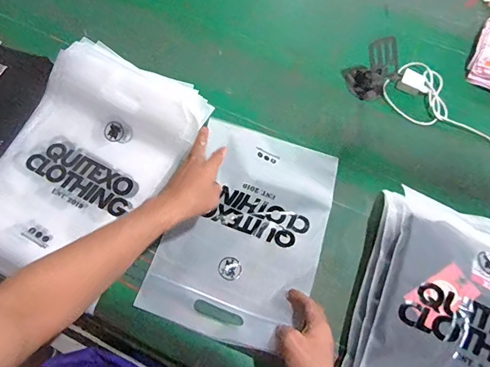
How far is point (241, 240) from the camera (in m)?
0.604
